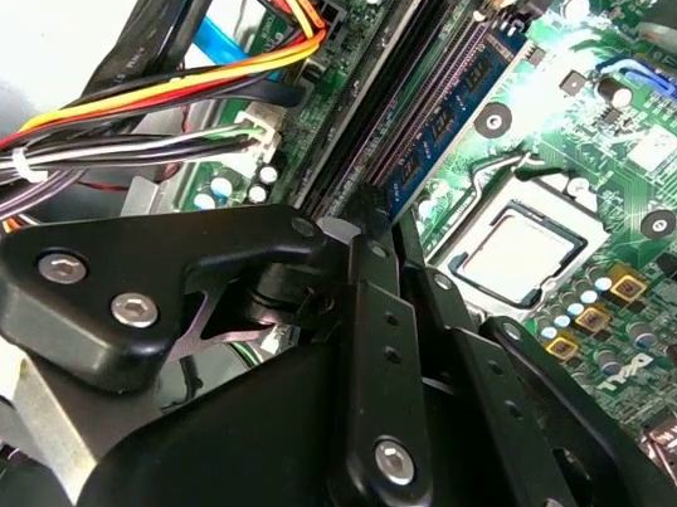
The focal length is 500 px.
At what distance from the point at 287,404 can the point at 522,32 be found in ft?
0.386

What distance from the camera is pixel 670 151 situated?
164 mm

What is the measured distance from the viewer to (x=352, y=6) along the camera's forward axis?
5.80 inches

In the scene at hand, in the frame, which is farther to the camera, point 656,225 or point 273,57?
point 656,225

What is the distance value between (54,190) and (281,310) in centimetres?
7.4

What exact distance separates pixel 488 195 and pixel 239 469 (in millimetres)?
139

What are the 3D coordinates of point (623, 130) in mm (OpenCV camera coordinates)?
(94, -41, 162)

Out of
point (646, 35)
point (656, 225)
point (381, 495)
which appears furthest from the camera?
point (656, 225)

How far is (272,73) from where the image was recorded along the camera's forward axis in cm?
12.5

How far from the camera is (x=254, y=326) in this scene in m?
0.121

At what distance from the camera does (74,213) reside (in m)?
0.211

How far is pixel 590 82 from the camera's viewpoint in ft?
0.507

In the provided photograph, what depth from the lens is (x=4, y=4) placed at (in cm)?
17.4

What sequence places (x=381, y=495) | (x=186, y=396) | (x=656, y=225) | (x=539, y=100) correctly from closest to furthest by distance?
(x=381, y=495), (x=539, y=100), (x=656, y=225), (x=186, y=396)

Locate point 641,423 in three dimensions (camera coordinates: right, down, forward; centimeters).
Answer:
(14.6, 8.2, 23.8)

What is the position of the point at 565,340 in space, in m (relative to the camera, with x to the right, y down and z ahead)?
(0.093, 0.036, 0.203)

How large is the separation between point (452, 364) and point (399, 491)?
42mm

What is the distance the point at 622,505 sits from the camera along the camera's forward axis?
8.6cm

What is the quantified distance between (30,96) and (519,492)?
21.1 cm

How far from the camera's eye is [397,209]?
0.158m

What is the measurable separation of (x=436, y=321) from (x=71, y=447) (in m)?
0.077

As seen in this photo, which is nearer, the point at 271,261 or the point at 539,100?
the point at 271,261

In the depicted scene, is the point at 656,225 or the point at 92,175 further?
the point at 92,175
